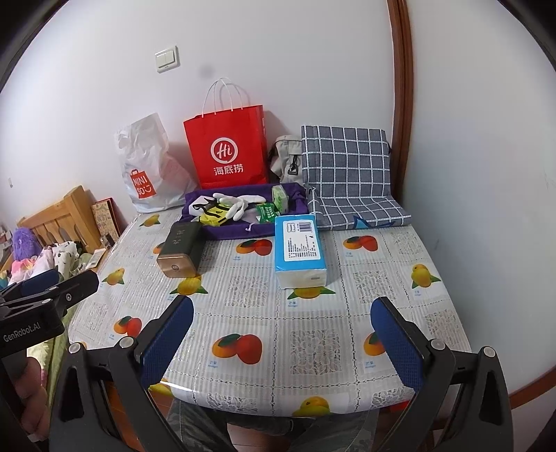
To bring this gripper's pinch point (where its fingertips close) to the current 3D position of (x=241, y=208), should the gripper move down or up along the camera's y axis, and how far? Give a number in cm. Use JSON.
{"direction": "up", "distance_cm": 11.1}

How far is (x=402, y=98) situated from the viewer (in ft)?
1.783

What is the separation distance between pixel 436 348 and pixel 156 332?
11.4 centimetres

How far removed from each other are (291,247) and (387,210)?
0.983 ft

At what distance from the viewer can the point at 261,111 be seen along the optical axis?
0.590 metres

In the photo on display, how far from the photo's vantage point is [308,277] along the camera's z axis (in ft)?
1.224

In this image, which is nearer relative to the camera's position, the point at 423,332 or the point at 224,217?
the point at 423,332

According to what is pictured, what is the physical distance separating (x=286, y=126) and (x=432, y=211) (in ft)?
1.846

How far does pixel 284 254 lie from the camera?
0.385m

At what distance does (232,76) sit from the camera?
0.544 metres

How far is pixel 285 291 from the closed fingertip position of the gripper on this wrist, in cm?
27.3

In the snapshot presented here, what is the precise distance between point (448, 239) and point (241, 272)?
1.885 feet

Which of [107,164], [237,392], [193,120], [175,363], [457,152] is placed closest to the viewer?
[237,392]

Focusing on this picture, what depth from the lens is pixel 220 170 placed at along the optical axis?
0.637 meters

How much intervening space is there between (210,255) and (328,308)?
29.2 cm

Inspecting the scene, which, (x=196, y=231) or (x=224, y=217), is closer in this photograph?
(x=196, y=231)

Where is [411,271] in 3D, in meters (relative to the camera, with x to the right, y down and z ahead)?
(0.276, 0.074, 0.394)

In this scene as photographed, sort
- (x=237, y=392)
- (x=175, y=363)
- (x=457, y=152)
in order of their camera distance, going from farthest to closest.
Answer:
1. (x=457, y=152)
2. (x=175, y=363)
3. (x=237, y=392)

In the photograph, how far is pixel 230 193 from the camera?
658mm

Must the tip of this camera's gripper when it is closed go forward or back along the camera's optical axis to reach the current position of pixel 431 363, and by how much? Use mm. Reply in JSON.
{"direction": "back", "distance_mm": 74}

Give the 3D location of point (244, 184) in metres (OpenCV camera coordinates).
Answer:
(-0.122, -0.167, 0.670)

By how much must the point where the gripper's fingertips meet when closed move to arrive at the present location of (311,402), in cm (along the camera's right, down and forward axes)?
(4.0, 19.9, 10.5)

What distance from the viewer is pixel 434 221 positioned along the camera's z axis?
1.813ft

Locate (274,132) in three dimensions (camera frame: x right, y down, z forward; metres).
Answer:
(-0.030, -0.359, 0.679)

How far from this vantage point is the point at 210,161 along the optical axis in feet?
2.027

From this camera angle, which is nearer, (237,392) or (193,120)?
(237,392)

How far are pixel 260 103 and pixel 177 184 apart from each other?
0.383 meters
